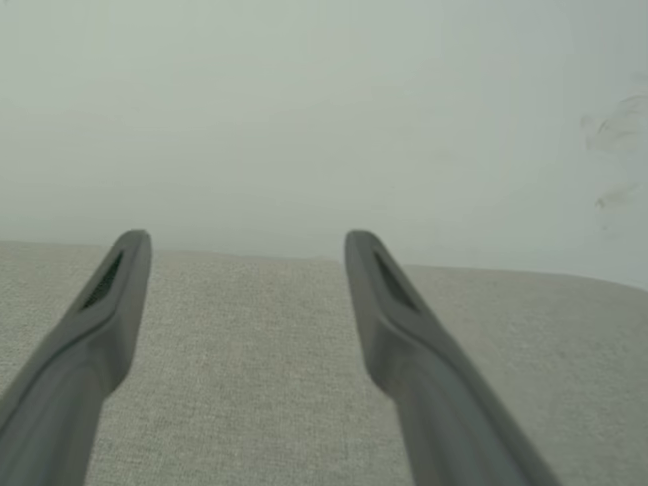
What's the 3D distance point (222,245) to point (493,189) (cm)? No need to be exact. Answer: About 36 centimeters.
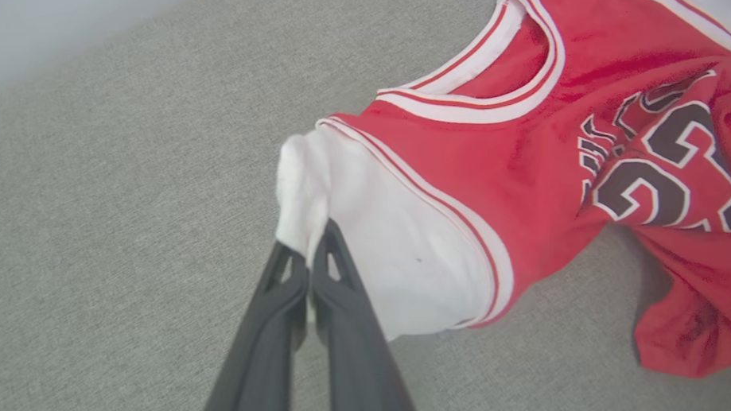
What's the 3D distance point (58,87) to point (495,352) (cm)? No need to be exact. Answer: About 39 centimeters.
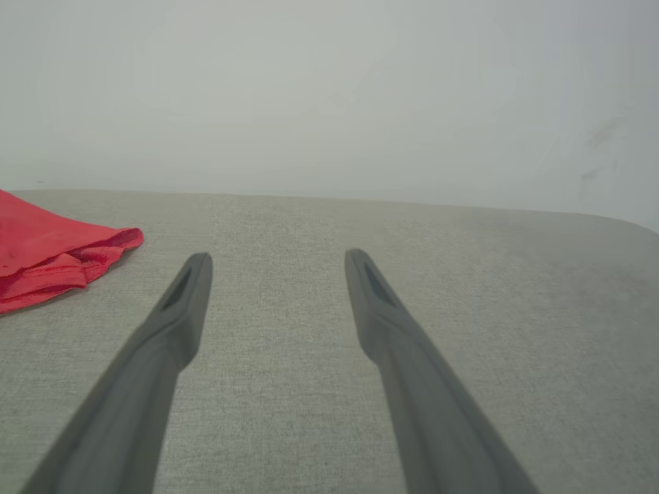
What's the 3D distance point (504,243) to point (640,363) (cm)? No need to be exact. Answer: About 18 centimeters.
